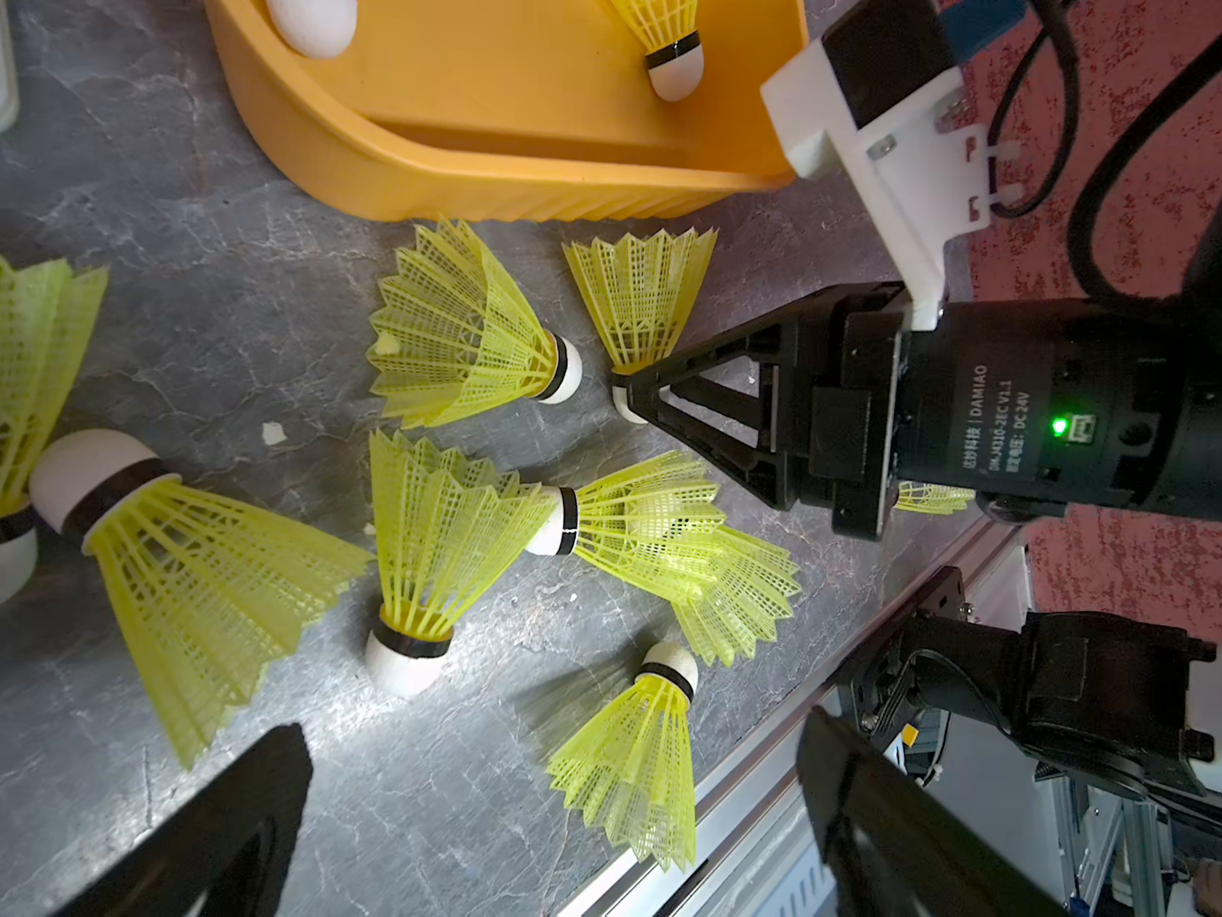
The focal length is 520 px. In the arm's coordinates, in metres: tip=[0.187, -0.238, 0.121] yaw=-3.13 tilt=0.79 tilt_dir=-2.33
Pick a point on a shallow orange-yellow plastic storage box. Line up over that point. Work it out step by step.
Shallow orange-yellow plastic storage box: at (483, 109)
Where the gripper would land: (403, 638)
Error right in the image ≈ 0.035 m
Error up in the image ≈ 0.191 m
Image right, in the arm's axes = (cos(yaw), sin(yaw)) = (cos(-3.13), sin(-3.13)) = (-1.000, -0.012)
Image up, in the arm's axes = (-sin(yaw), cos(yaw)) = (0.012, -1.000)
Move = error right · image right + error up · image up = 0.035 · (-1.000, -0.012) + 0.191 · (0.012, -1.000) = (-0.033, -0.191) m
Goal = tip + move = (0.187, -0.238) + (-0.033, -0.191) = (0.154, -0.429) m
Distance to move = √((-0.033)² + (-0.191)²) = 0.194 m
Lined up before moving (within 0.02 m)? 0.194 ≥ 0.02, so no
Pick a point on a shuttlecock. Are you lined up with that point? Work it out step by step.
Shuttlecock: at (218, 575)
Where the gripper would land: (403, 638)
Error right in the image ≈ -0.051 m
Error up in the image ≈ 0.027 m
Image right, in the arm's axes = (cos(yaw), sin(yaw)) = (cos(-3.13), sin(-3.13)) = (-1.000, -0.012)
Image up, in the arm's axes = (-sin(yaw), cos(yaw)) = (0.012, -1.000)
Move = error right · image right + error up · image up = -0.051 · (-1.000, -0.012) + 0.027 · (0.012, -1.000) = (0.051, -0.026) m
Goal = tip + move = (0.187, -0.238) + (0.051, -0.026) = (0.238, -0.264) m
Distance to move = √(0.051² + (-0.026)²) = 0.057 m
Lined up (within 0.02 m)? 0.057 ≥ 0.02, so no
